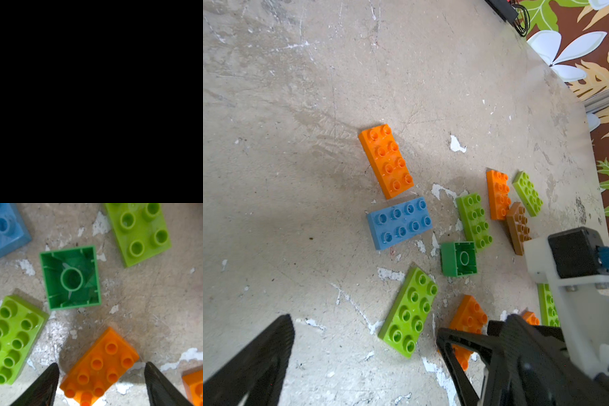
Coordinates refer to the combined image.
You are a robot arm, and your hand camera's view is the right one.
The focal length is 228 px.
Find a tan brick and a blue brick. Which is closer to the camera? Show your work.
Tan brick: pixel (519, 226), depth ≈ 30.1 cm
Blue brick: pixel (399, 223), depth ≈ 20.9 cm
Compare the depths: 20.9 < 30.1
Closer to the camera: blue brick
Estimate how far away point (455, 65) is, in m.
0.327
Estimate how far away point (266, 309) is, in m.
0.149
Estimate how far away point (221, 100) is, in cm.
15.8
